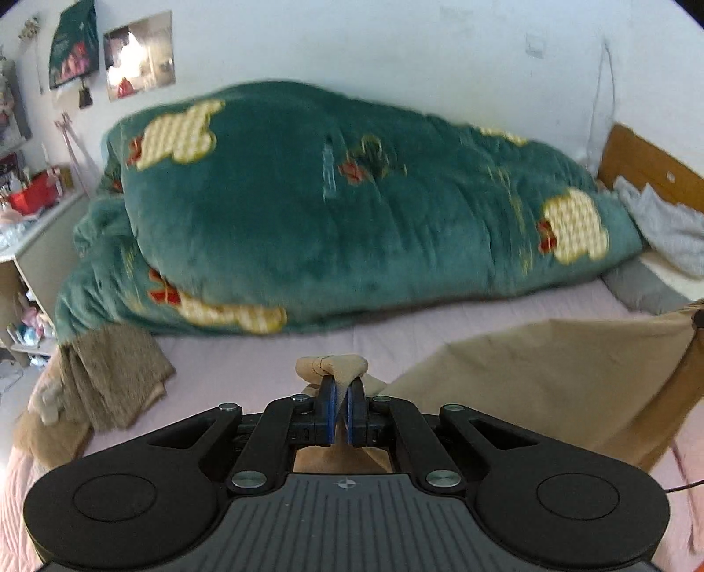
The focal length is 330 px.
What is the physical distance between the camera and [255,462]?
0.221ft

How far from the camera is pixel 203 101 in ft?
2.008

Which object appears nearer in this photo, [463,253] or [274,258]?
[274,258]

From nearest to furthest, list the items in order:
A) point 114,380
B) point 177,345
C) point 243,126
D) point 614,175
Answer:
point 114,380 → point 243,126 → point 177,345 → point 614,175

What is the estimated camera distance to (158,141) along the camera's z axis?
0.558 m

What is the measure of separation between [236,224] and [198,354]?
0.291 metres

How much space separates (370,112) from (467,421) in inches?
32.84

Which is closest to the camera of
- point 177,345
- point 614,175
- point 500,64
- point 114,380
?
point 114,380

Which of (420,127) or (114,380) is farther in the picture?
(420,127)

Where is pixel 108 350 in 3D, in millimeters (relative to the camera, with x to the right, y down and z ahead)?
(-455, 74, 509)

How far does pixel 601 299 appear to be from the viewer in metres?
0.791

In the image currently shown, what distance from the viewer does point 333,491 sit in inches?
2.38

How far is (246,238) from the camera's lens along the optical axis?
1.683 ft

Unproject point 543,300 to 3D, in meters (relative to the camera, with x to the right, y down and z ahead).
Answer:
(0.513, -0.029, 0.779)

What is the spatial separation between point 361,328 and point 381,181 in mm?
302

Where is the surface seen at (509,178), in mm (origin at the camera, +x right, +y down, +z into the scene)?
(366, -303, 661)

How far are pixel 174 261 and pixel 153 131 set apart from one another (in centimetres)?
35.7

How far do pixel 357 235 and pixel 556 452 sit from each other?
0.525 meters

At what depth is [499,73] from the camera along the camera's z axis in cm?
85.8

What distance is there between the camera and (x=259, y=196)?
0.529 meters

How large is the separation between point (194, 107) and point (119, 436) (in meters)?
0.708

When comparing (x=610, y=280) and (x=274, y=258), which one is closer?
(x=274, y=258)

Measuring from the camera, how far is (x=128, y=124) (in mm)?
626
